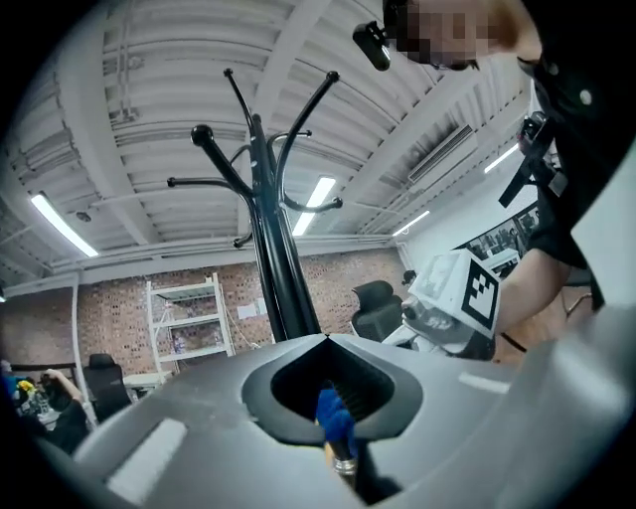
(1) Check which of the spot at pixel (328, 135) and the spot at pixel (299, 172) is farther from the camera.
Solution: spot at pixel (299, 172)
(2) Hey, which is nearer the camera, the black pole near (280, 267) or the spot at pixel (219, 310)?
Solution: black pole near (280, 267)
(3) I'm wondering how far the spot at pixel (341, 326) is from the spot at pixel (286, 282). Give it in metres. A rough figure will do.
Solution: 3.3
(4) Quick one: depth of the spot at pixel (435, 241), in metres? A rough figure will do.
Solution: 4.0
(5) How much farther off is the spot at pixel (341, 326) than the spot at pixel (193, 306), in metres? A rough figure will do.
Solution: 1.2
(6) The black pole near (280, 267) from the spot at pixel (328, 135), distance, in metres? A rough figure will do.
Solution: 2.0
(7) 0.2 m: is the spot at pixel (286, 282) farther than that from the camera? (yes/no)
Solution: no
